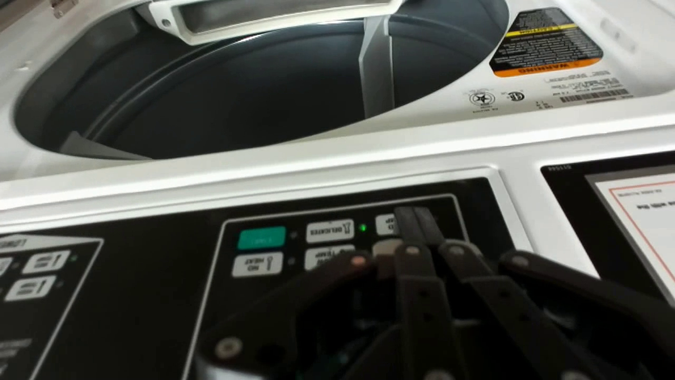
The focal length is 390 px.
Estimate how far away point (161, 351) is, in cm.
15.9
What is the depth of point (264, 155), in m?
0.237
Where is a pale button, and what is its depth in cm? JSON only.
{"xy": [385, 226], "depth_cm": 18.8}
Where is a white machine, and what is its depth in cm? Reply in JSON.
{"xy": [338, 153], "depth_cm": 22.7}
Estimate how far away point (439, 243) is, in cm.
13.6
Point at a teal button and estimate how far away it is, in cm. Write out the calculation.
Position in the image: (261, 238)
Endpoints: (237, 241), (285, 235)
Size in the image = sqrt((285 - 237)^2 + (241 - 235)^2) = 48 px
True size ≈ 2.4 cm
Distance from the camera = focal length * true size / size in the image = 390 * 2.4 / 48 = 19.5 cm
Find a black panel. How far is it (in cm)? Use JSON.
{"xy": [143, 285], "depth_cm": 18.4}
